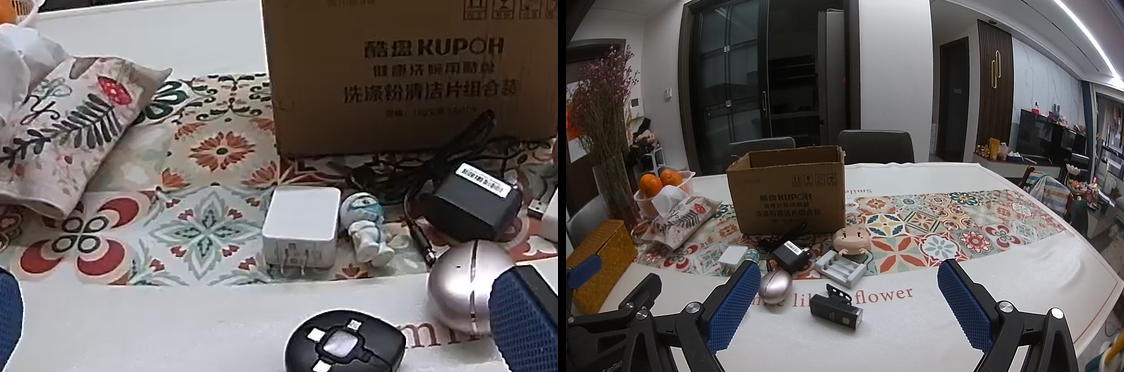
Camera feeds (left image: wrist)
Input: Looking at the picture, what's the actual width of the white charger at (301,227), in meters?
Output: 0.046 m
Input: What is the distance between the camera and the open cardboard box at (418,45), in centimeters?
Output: 37.7 cm
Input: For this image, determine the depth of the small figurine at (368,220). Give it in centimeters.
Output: 33.7 cm
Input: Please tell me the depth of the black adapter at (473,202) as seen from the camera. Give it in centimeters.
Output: 32.5 cm
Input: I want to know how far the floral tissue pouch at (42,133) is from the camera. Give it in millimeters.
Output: 394 mm
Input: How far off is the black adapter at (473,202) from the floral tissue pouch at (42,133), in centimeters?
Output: 30.0 cm
